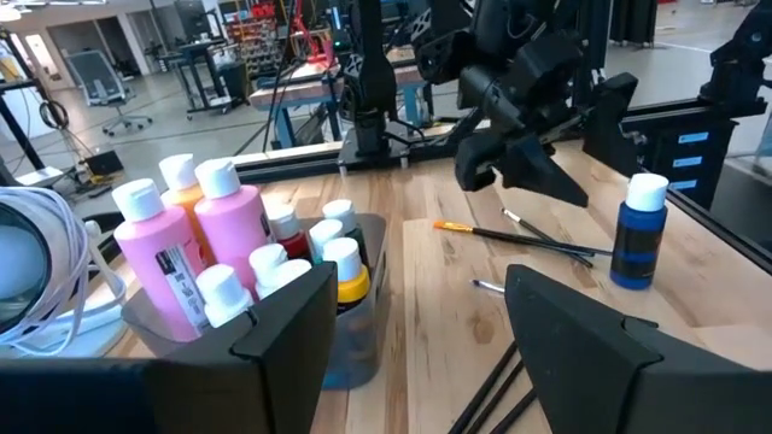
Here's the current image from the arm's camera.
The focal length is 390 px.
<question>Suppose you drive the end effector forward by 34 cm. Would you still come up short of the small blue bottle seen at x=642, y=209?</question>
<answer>No</answer>
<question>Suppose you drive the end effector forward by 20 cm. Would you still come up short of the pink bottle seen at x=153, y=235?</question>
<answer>No</answer>
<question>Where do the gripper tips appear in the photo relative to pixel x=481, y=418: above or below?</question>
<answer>Above</answer>
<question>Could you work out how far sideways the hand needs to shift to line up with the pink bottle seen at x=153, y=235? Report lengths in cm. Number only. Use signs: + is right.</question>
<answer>-17</answer>
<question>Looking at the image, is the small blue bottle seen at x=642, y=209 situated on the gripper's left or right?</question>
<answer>right</answer>
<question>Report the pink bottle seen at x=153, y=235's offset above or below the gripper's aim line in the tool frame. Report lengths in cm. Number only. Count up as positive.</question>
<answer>-5</answer>
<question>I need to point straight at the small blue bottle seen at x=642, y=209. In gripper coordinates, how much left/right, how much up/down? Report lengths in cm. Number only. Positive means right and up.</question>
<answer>[19, -4]</answer>
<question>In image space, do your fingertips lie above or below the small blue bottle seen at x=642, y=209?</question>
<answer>Below</answer>
